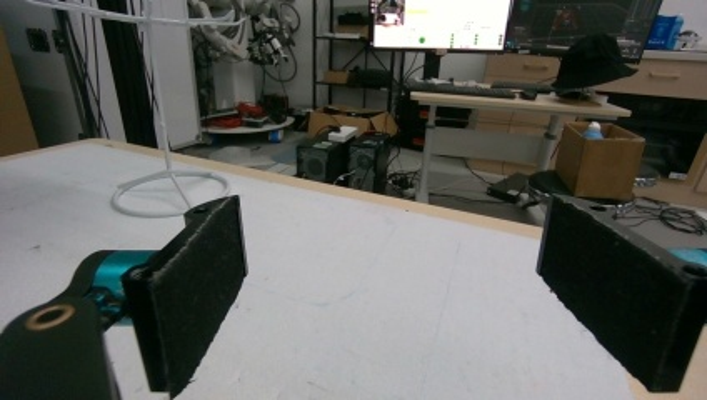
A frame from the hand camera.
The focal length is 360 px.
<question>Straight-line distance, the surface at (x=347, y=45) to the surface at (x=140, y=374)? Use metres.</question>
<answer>3.445</answer>
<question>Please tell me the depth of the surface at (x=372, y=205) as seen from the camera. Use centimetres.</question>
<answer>45.5</answer>
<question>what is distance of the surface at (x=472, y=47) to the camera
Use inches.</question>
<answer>63.3</answer>
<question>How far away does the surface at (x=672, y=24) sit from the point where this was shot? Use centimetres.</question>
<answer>212.2</answer>
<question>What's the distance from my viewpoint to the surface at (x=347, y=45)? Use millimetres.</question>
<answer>3313</answer>
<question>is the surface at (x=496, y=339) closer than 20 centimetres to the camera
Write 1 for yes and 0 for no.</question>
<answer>0</answer>
